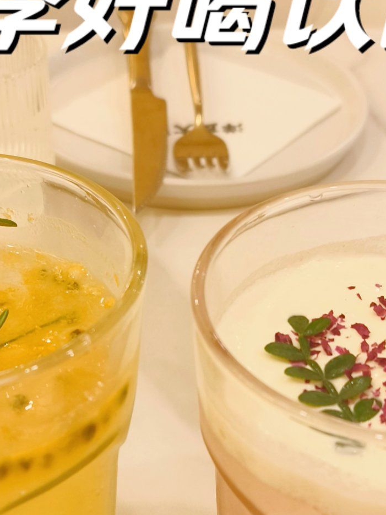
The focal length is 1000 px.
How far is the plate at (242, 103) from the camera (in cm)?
51.1
